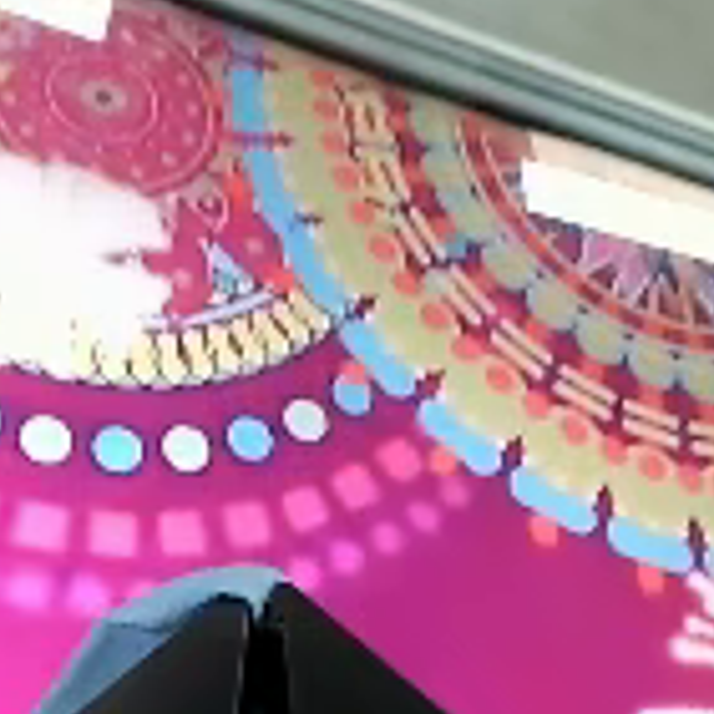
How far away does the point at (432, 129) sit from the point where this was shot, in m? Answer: 0.770
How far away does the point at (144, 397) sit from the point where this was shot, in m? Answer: 0.584
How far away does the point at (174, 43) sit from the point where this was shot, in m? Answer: 0.716
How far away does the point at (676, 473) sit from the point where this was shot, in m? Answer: 0.706
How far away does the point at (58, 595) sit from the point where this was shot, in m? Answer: 0.516
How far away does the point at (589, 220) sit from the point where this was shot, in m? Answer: 0.784
